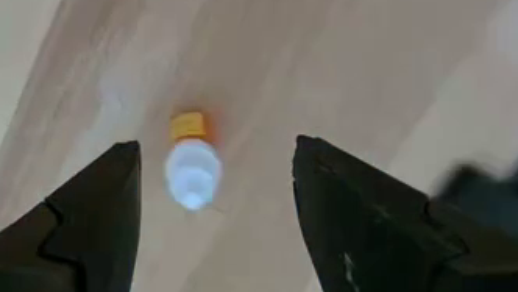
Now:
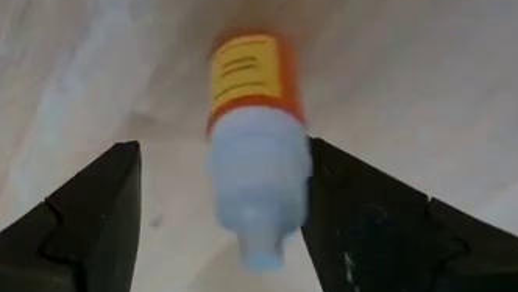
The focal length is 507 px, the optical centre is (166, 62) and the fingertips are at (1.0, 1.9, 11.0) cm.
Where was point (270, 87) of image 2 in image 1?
[198, 133]
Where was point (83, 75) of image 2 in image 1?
[91, 144]
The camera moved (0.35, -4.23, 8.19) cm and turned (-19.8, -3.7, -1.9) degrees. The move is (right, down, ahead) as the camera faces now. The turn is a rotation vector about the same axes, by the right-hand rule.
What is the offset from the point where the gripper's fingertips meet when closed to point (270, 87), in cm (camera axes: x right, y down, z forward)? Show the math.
Match in image 1: (198, 133)
Lens distortion: small
With the camera's turn undone = (198, 133) rotated by (19.8, 3.7, 1.9) degrees = (232, -43)
Disparity in y = -43 - 87 = -130 px
Pixels from centre = -43 - 62 = -105 px
Depth = (focal length · move down - pixels from centre · move ahead) / disparity = (507 · (-4.23) - (-105) · 8.19) / (-130) = (-2144.61 - (-859.95)) / (-130) = -1284.66 / (-130) = 9.9 cm
Right of the camera = (x - centre x) · depth / focal length = (270 - 166) · 9.9 / 507 = 2.0 cm
Down from the camera = (y - centre y) · depth / focal length = (87 - 62) · 9.9 / 507 = 0.5 cm
From the fingertips = (right, down, depth) - fingertips = (2.0, 0.5, 9.9) - (1.0, 1.9, 11.0) = (1.0, -1.4, -1.1) cm
Would the fingertips close on that exact spot? maybe
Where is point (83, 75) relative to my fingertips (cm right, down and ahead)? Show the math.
Match in image 1: (91, 144)
Lens distortion: small
With the camera's turn undone = (91, 144) rotated by (19.8, 3.7, 1.9) degrees = (124, -35)
Disparity in y = -35 - 75 = -110 px
Pixels from centre = -35 - 62 = -97 px
Depth = (focal length · move down - pixels from centre · move ahead) / disparity = (507 · (-4.23) - (-97) · 8.19) / (-110) = (-2144.61 - (-794.43)) / (-110) = -1350.18 / (-110) = 12.3 cm
Right of the camera = (x - centre x) · depth / focal length = (83 - 166) · 12.3 / 507 = -2.0 cm
Down from the camera = (y - centre y) · depth / focal length = (75 - 62) · 12.3 / 507 = 0.3 cm
From the fingertips = (right, down, depth) - fingertips = (-2.0, 0.3, 12.3) - (1.0, 1.9, 11.0) = (-3.0, -1.6, 1.3) cm
Would the fingertips close on that exact spot? no
